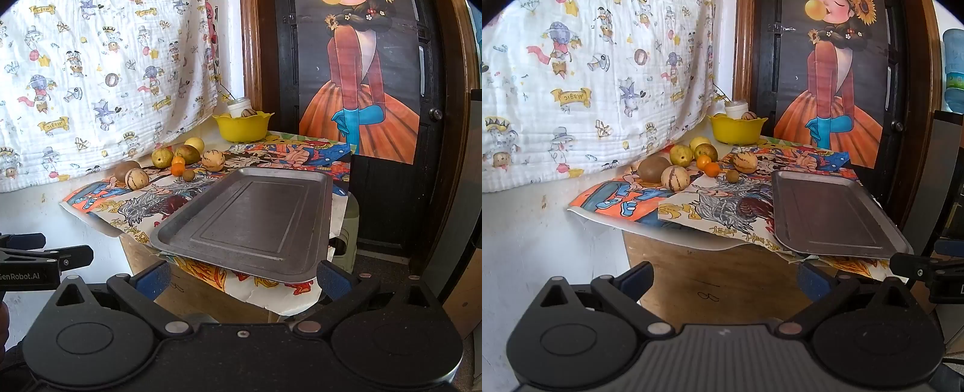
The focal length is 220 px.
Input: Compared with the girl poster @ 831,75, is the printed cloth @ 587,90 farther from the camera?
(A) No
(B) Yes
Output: (A)
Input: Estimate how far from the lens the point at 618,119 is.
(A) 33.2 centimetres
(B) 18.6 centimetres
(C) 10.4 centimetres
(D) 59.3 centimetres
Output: (A)
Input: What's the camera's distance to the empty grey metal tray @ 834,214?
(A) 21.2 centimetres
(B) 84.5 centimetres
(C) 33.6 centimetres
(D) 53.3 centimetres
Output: (C)
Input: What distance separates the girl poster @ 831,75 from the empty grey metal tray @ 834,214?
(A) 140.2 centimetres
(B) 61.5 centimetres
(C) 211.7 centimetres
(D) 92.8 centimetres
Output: (D)
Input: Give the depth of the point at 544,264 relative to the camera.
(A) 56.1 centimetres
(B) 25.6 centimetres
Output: (B)
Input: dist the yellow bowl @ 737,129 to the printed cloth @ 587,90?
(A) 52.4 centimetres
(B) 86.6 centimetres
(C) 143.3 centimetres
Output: (A)
